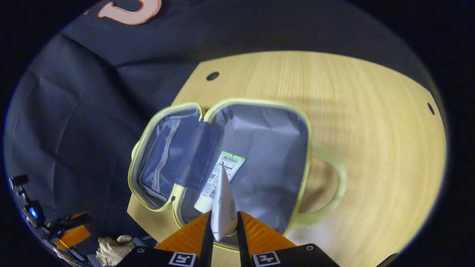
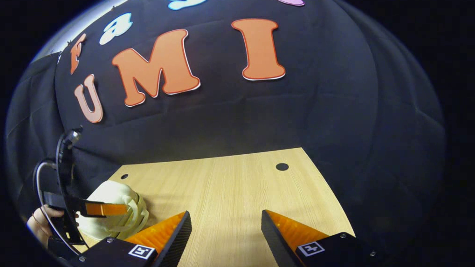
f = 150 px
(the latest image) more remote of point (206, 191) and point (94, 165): Point (94, 165).
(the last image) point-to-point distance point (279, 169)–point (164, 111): 549 mm.
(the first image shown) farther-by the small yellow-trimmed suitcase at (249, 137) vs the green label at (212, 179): 51 mm.
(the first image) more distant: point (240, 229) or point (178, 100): Point (178, 100).
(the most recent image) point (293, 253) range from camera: 62 mm.
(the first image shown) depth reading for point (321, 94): 329 mm.
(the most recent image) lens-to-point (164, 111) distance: 580 mm.
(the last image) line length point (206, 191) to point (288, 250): 485 mm.
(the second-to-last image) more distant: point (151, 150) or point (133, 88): Point (133, 88).
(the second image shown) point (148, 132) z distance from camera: 628 mm.
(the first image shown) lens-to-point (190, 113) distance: 389 mm.
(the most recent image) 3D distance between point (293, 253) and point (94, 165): 1173 mm.
